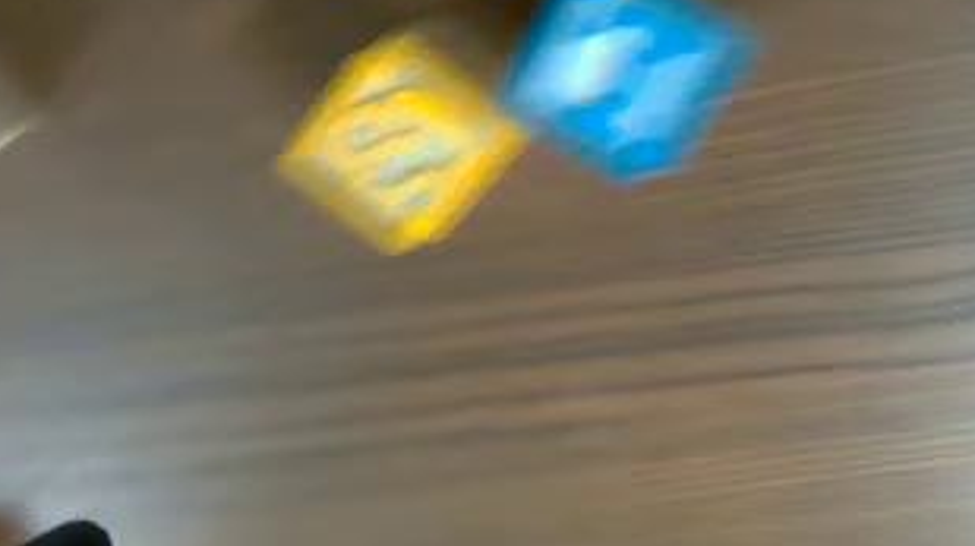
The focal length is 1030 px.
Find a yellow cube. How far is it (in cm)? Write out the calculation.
Position in the image: (402, 143)
Endpoints: (329, 89), (472, 203)
Size in pixels = √((472 − 329)² + (203 − 89)²) = 183 px
Actual size ≈ 3.6 cm
Distance = focal length × actual size / size in pixels = 1030 × 3.6 / 183 = 20.3 cm
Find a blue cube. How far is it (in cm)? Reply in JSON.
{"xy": [635, 58], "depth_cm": 18.6}
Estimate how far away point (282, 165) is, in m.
0.233
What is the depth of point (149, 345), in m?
0.252
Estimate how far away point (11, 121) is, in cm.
22.4
